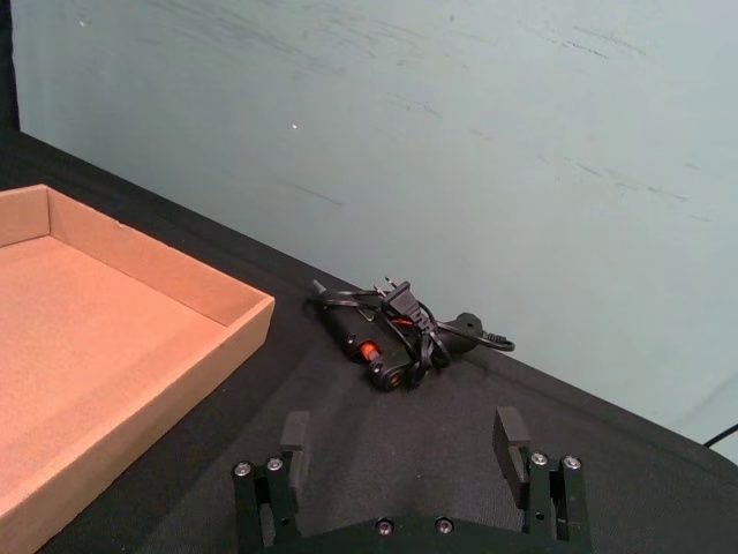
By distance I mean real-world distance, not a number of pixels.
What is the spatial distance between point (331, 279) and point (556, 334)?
1.427 feet

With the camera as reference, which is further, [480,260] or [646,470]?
[480,260]

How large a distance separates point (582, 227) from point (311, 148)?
0.415 metres

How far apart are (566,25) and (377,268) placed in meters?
0.420

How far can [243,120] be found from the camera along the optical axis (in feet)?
2.362

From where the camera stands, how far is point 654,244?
61.0cm

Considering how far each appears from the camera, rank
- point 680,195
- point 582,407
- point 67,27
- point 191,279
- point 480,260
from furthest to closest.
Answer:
point 67,27
point 480,260
point 680,195
point 582,407
point 191,279

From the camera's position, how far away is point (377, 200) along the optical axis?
27.75 inches

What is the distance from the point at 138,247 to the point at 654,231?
61.6cm

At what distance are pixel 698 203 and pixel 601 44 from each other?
0.236m

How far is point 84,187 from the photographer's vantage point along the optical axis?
0.430 meters

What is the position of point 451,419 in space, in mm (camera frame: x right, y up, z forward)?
(58, -99, 316)

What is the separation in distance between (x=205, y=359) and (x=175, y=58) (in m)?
0.651

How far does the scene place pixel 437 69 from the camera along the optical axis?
609 millimetres

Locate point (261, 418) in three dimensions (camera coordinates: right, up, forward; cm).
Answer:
(-6.3, -8.2, 26.6)

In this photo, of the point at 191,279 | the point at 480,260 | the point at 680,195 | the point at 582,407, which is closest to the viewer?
the point at 191,279

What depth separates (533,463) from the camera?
0.450 feet

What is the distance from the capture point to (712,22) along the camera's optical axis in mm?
506

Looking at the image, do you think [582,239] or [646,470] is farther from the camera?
[582,239]

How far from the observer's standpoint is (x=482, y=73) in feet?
1.949

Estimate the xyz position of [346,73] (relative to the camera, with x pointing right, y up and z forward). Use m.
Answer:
(-0.031, 0.292, 0.646)

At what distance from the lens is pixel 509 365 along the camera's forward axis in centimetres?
39.5

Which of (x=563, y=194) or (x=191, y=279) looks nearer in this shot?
(x=191, y=279)
